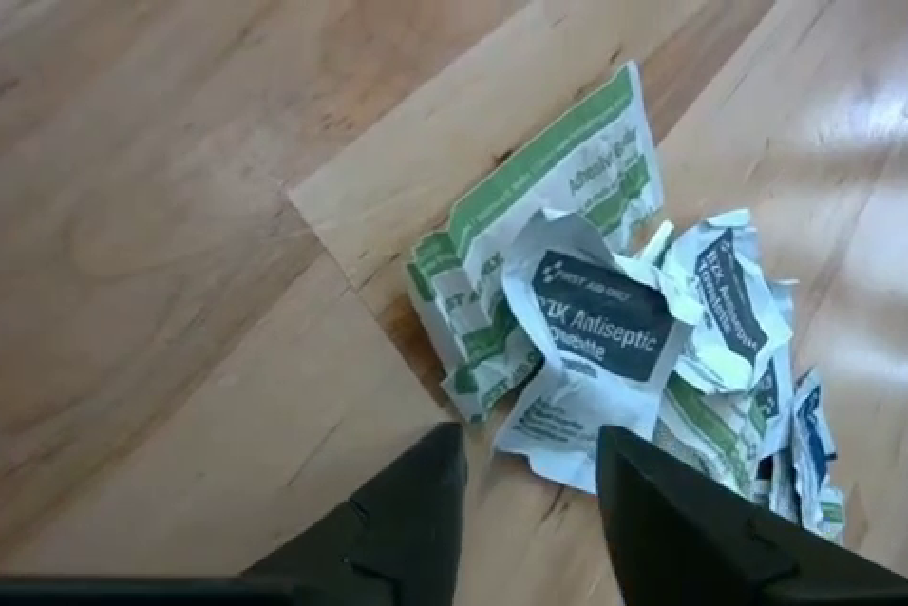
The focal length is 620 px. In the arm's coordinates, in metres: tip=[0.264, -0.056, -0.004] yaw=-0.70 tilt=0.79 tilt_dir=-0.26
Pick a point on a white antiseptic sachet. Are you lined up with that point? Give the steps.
White antiseptic sachet: pixel (589, 333)
Spot straight below the gripper: (508, 451)
Error right in the image ≈ 0.019 m
Error up in the image ≈ 0.021 m
Image right, in the arm's axes = (cos(yaw), sin(yaw)) = (cos(-0.70), sin(-0.70)) = (0.765, -0.644)
Image up, in the arm's axes = (-sin(yaw), cos(yaw)) = (0.644, 0.765)
Move = error right × image right + error up × image up = 0.019 × (0.765, -0.644) + 0.021 × (0.644, 0.765) = (0.028, 0.004) m
Target = tip + move = (0.264, -0.056) + (0.028, 0.004) = (0.292, -0.052) m
Distance to move = √(0.028² + 0.004²) = 0.028 m
Lined up (within 0.02 m)? 0.028 ≥ 0.02, so no
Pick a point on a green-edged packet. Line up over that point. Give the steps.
Green-edged packet: pixel (521, 209)
Spot straight below the gripper: (508, 451)
Error right in the image ≈ 0.000 m
Error up in the image ≈ 0.043 m
Image right, in the arm's axes = (cos(yaw), sin(yaw)) = (cos(-0.70), sin(-0.70)) = (0.765, -0.644)
Image up, in the arm's axes = (-sin(yaw), cos(yaw)) = (0.644, 0.765)
Move = error right × image right + error up × image up = 0.000 × (0.765, -0.644) + 0.043 × (0.644, 0.765) = (0.028, 0.033) m
Target = tip + move = (0.264, -0.056) + (0.028, 0.033) = (0.292, -0.023) m
Distance to move = √(0.028² + 0.033²) = 0.043 m
Lined up before the move (within 0.02 m)? 0.043 ≥ 0.02, so no
